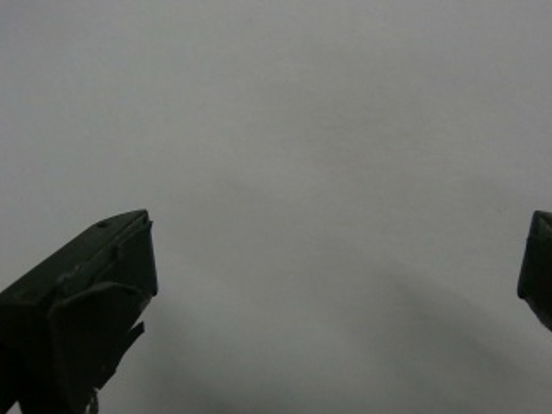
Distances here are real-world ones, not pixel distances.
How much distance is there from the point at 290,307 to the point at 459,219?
2.86 inches

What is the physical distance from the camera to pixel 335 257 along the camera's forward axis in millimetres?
143

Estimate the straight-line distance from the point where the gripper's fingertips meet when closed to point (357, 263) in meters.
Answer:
0.036

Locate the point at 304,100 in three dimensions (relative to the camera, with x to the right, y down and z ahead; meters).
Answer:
(0.013, -0.048, 0.169)

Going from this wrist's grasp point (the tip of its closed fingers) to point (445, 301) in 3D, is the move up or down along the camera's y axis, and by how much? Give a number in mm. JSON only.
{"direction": "down", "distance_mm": 27}

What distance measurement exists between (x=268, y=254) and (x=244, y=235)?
13mm

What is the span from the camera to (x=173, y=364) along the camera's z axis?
0.139 meters

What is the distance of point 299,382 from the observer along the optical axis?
130mm

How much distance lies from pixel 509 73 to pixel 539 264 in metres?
0.117

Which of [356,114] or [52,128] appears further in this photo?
[52,128]

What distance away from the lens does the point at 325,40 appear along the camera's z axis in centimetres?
17.9

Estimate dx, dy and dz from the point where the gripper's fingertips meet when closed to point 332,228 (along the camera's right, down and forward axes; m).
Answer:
(0.006, 0.002, 0.035)

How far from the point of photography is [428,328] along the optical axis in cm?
12.9

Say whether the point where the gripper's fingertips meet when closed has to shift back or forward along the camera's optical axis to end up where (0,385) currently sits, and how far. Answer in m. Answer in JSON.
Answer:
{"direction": "back", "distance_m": 0.053}

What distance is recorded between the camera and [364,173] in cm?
15.2

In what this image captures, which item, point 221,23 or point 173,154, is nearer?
point 173,154

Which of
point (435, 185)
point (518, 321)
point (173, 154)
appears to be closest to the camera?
point (518, 321)

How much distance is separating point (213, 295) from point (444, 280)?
0.087 m

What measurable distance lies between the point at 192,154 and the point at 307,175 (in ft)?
0.173

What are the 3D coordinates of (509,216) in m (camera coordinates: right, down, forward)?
(0.089, 0.004, 0.137)

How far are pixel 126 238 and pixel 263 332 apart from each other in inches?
2.92

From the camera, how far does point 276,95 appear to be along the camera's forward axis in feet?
0.565

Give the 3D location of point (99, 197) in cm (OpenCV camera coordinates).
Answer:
(-7.7, -0.4, 16.9)

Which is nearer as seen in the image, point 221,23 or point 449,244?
point 449,244

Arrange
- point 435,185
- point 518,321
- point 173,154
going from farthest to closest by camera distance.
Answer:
point 173,154 > point 435,185 > point 518,321

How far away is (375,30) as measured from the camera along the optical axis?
0.177 metres

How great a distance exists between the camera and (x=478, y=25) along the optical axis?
16.8 centimetres
